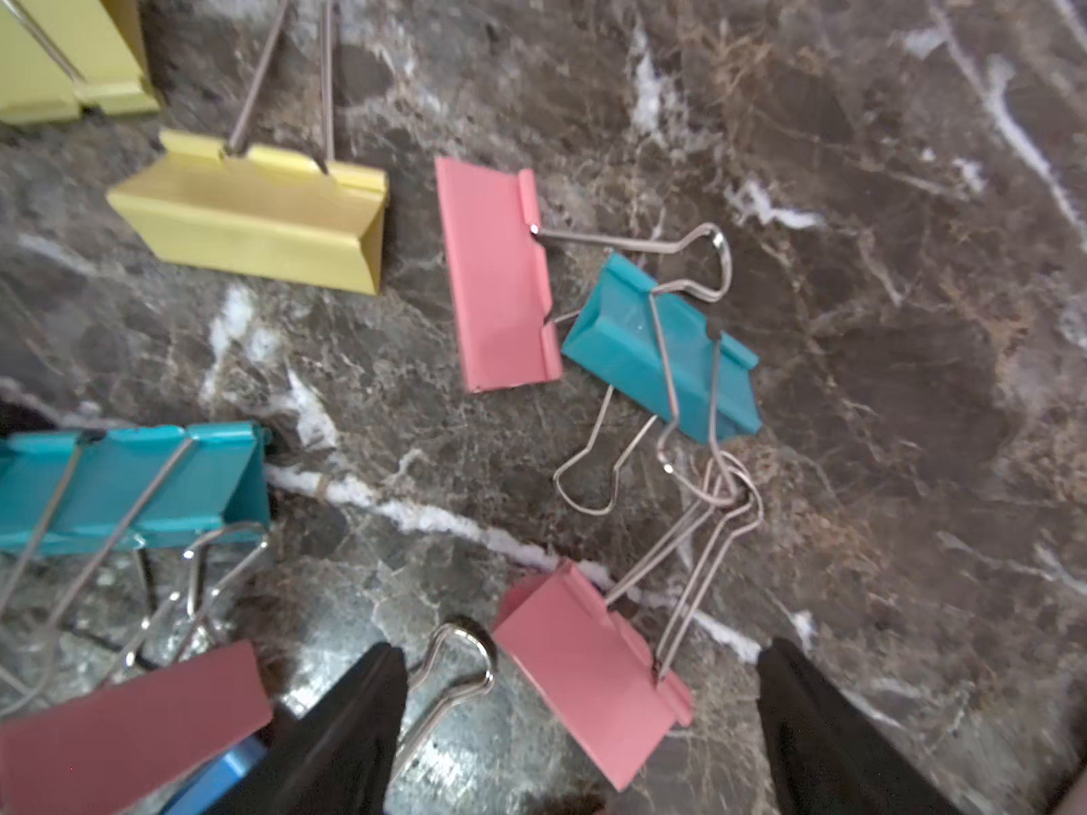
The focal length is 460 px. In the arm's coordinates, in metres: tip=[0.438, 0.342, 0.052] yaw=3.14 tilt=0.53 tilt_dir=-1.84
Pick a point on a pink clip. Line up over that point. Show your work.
Pink clip: at (591, 693)
Spot straight below the gripper: (569, 637)
Error right in the picture ≈ 0.005 m
Error up in the picture ≈ -0.014 m
Picture right, in the arm's axes = (cos(yaw), sin(yaw)) = (cos(3.14), sin(3.14)) = (-1.000, 0.002)
Picture up, in the arm's axes = (-sin(yaw), cos(yaw)) = (-0.002, -1.000)
Move = error right × picture right + error up × picture up = 0.005 × (-1.000, 0.002) + (-0.014) × (-0.002, -1.000) = (-0.005, 0.014) m
Target = tip + move = (0.438, 0.342) + (-0.005, 0.014) = (0.433, 0.356) m
Length of the move = √((-0.005)² + 0.014²) = 0.015 m
Lined up to begin with (within 0.02 m)? 0.015 < 0.02, so yes
